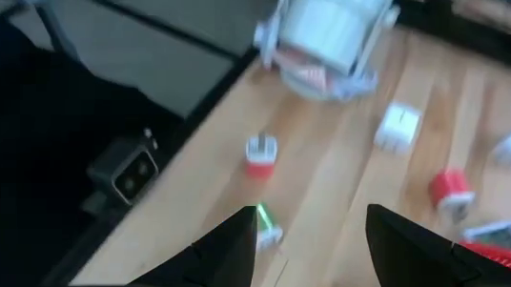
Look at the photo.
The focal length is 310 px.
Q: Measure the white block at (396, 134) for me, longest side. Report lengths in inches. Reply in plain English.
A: around 2.2 inches
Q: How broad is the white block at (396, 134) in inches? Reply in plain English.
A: About 1.6 inches.
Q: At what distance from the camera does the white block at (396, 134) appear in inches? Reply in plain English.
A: The depth is 13.7 inches.
